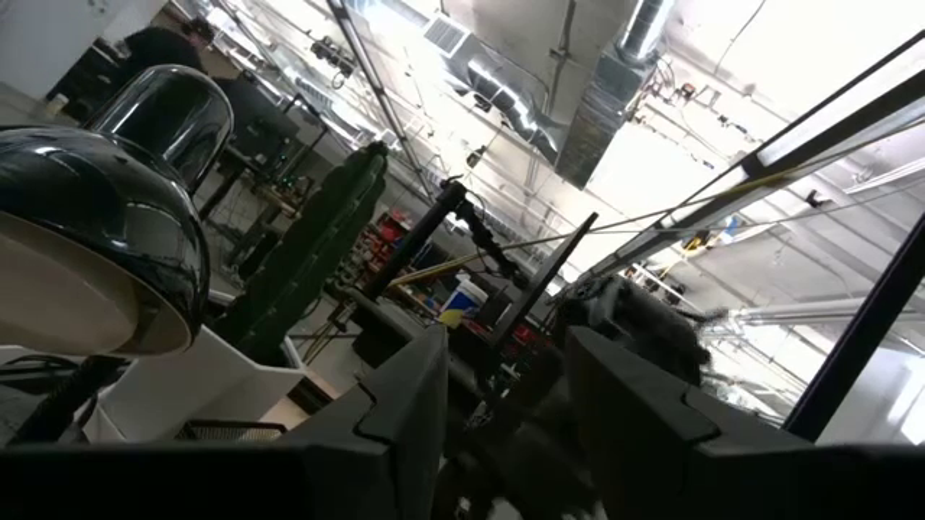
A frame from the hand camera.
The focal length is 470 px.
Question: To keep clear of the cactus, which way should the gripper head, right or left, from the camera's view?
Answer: right

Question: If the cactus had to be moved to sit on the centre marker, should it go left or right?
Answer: right

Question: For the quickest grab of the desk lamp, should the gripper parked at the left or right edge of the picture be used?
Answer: left

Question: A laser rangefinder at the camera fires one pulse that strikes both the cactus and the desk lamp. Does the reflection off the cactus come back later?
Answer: yes

